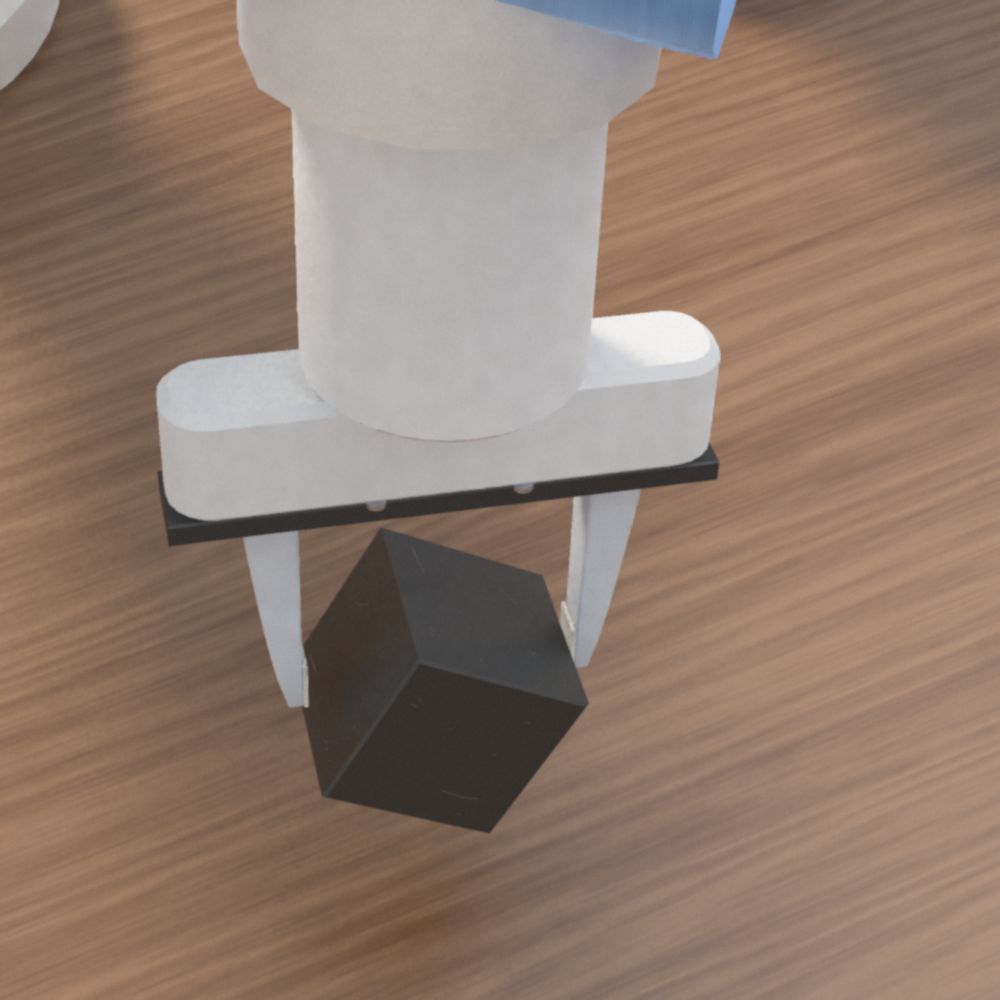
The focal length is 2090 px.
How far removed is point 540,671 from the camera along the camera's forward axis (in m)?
0.507

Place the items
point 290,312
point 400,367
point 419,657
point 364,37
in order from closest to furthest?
point 364,37 → point 400,367 → point 419,657 → point 290,312

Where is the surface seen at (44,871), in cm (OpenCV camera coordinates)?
(-13.2, 10.7, 60.3)

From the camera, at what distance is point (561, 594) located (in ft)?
2.143

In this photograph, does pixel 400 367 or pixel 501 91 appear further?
pixel 400 367

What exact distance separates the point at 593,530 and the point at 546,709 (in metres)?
0.046

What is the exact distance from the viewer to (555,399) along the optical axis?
17.35 inches

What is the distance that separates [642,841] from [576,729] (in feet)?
0.131

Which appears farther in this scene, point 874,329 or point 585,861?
point 874,329

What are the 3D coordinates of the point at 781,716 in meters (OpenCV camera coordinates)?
(0.086, 0.066, 0.636)

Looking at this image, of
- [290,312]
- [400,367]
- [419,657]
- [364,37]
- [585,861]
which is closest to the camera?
[364,37]

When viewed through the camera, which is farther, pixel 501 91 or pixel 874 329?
pixel 874 329

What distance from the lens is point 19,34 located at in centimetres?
72.8

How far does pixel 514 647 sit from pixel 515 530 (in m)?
0.157

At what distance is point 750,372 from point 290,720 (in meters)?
0.195

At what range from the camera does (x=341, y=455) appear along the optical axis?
1.491ft

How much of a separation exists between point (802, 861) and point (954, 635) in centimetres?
9.1

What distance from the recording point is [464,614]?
1.669ft

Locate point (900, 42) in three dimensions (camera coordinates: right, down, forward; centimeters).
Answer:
(14.7, -16.8, 76.9)

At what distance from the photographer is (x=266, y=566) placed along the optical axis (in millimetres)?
478

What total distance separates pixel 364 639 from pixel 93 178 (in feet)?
0.920

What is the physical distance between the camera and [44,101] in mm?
740

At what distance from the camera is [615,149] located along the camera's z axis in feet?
2.425
